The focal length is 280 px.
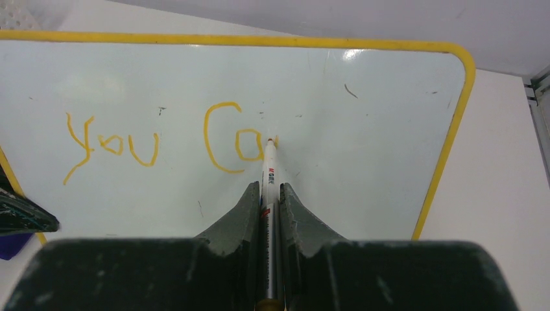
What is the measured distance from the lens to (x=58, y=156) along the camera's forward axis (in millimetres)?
222

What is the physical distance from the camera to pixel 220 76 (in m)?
0.19

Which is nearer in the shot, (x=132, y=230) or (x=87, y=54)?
(x=87, y=54)

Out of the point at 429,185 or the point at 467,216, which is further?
the point at 467,216

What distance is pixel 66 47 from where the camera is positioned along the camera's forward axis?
18.4cm

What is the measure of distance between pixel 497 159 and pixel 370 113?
370 mm

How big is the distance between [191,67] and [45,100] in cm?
11.2

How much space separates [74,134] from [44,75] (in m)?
0.04

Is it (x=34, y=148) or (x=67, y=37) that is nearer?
(x=67, y=37)

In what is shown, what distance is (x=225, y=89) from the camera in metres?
0.19

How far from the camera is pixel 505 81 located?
50.1cm

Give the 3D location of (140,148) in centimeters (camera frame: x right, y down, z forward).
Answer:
(-10.3, -0.6, 21.7)

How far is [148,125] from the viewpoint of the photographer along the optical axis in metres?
0.21

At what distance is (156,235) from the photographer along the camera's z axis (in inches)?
10.27

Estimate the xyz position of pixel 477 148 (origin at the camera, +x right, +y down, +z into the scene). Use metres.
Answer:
(0.323, -0.012, 0.439)

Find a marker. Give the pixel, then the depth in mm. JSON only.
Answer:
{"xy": [270, 162], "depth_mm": 171}

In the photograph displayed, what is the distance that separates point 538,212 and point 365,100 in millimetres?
394

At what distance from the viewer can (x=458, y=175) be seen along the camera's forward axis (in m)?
0.42
